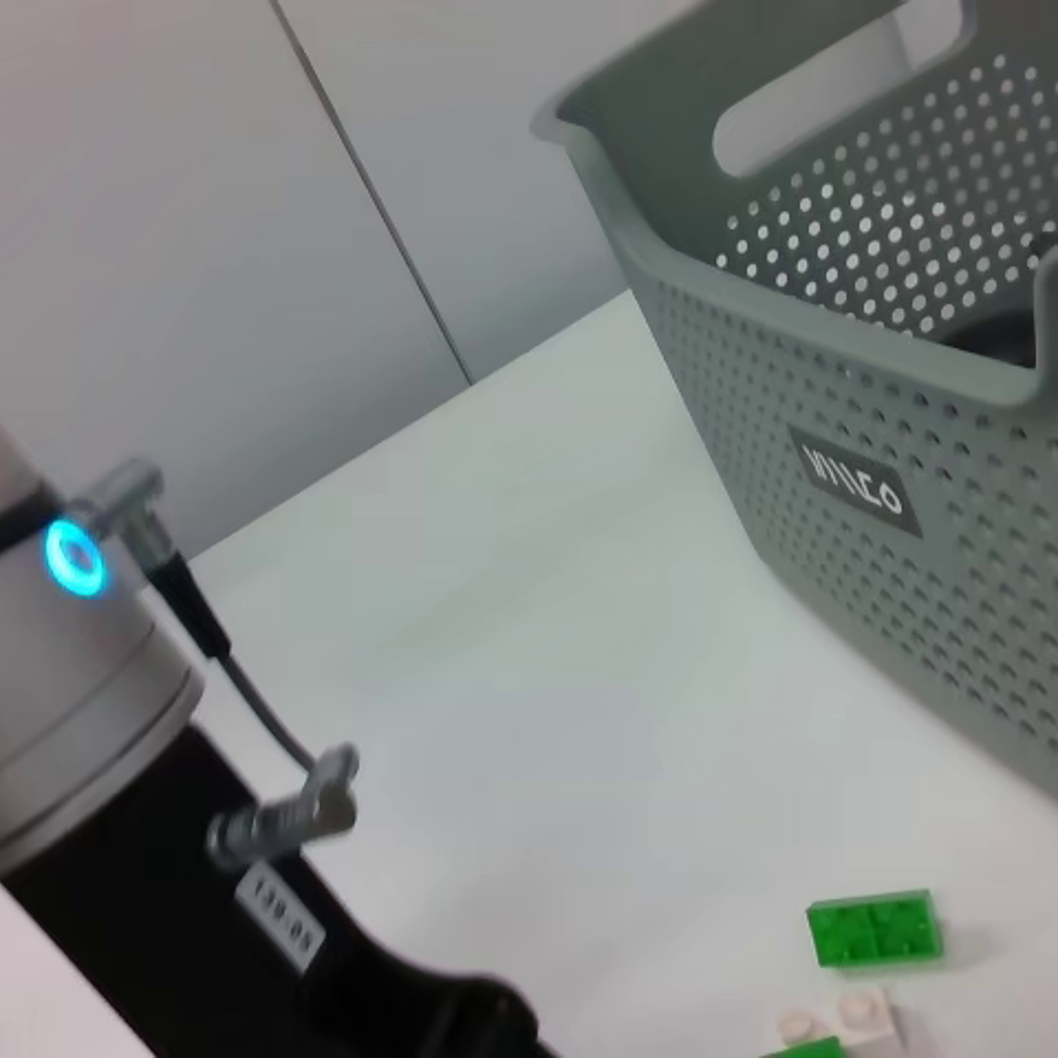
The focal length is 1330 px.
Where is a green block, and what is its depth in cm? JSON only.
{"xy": [871, 929], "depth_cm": 35.8}
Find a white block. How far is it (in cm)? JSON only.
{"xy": [836, 1019], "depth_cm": 34.2}
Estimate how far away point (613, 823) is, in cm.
44.8
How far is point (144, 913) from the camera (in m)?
0.28
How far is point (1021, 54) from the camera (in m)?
0.52
